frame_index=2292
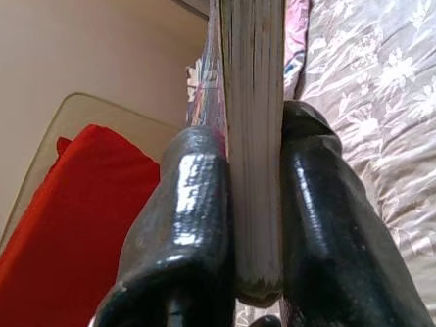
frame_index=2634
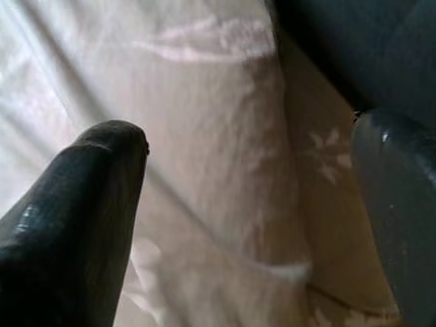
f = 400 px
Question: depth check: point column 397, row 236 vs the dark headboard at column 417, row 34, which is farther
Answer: dark headboard at column 417, row 34

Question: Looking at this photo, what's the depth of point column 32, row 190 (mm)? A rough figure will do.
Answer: 65

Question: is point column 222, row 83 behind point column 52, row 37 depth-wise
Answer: No.

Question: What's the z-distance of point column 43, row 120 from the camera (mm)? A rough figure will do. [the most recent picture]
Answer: 326

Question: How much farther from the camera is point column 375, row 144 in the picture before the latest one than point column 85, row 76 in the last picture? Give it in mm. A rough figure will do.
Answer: 234

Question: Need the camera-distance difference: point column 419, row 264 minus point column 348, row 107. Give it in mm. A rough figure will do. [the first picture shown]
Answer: -248

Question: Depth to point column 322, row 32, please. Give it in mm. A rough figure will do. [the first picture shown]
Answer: 879

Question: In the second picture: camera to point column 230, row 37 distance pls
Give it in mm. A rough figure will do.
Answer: 366

